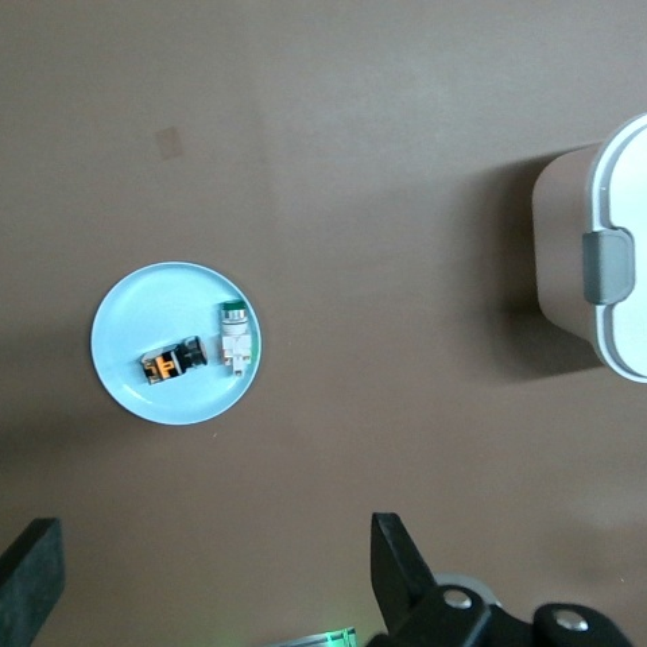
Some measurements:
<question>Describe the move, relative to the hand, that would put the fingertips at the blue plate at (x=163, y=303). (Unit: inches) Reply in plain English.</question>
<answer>The arm brings its fingertips to the blue plate at (x=163, y=303) by translating the gripper 3.6 inches left, 2.1 inches up and 16.6 inches forward.</answer>
